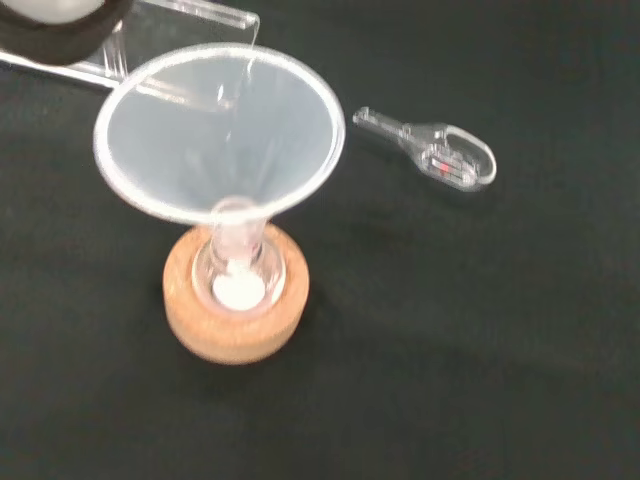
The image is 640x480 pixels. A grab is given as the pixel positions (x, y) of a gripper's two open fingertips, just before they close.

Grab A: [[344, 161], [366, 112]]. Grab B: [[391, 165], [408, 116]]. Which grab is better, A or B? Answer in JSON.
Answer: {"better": "B", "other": "off_balance"}

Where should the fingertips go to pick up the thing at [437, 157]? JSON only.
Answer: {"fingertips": [[414, 185], [416, 115]]}

